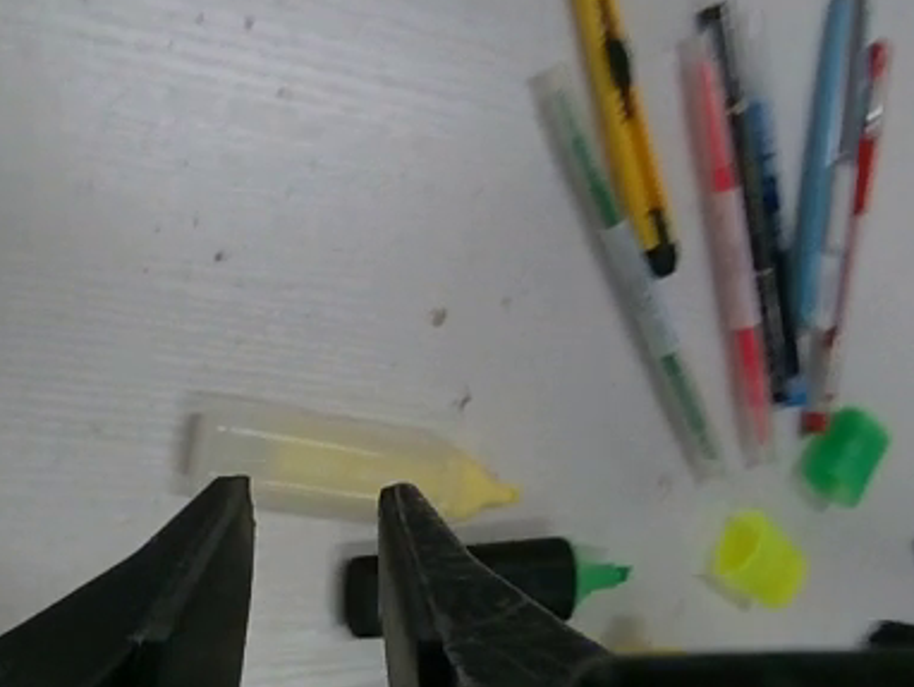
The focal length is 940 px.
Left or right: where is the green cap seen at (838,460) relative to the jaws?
Right.
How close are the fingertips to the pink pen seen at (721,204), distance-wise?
9.1in.
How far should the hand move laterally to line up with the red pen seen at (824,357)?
Right 7.3in.
